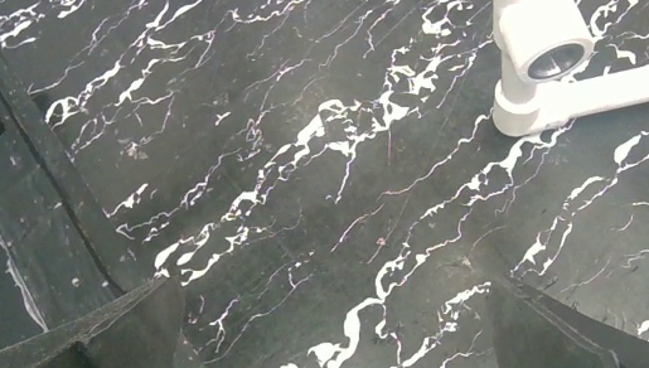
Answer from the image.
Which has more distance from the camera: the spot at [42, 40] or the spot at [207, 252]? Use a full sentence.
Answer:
For the spot at [207, 252] versus the spot at [42, 40], the deeper object is the spot at [42, 40].
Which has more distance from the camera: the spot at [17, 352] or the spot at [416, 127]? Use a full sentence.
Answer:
For the spot at [416, 127] versus the spot at [17, 352], the deeper object is the spot at [416, 127].
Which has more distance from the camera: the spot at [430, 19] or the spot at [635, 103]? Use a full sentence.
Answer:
For the spot at [635, 103] versus the spot at [430, 19], the deeper object is the spot at [430, 19].
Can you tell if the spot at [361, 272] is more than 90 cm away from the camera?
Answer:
no
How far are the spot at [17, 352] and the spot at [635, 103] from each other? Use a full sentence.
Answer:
As the crow flies, the spot at [17, 352] to the spot at [635, 103] is 42.3 cm.
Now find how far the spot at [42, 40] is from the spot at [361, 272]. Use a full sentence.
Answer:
The distance from the spot at [361, 272] to the spot at [42, 40] is 41.9 cm.
